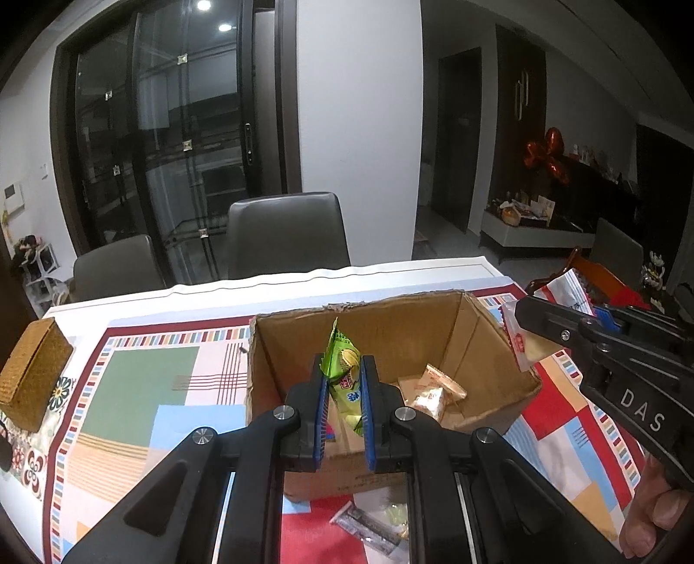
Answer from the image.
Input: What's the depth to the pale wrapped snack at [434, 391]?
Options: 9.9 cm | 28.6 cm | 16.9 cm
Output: 28.6 cm
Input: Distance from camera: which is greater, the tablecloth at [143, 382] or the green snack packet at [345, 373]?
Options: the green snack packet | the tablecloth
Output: the tablecloth
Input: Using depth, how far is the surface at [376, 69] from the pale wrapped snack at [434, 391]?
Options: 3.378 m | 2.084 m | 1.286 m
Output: 1.286 m
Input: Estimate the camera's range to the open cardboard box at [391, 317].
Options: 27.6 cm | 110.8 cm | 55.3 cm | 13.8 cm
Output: 27.6 cm
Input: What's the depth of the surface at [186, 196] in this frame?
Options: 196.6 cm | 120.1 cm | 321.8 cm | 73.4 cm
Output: 120.1 cm
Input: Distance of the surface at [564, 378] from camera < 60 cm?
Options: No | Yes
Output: Yes
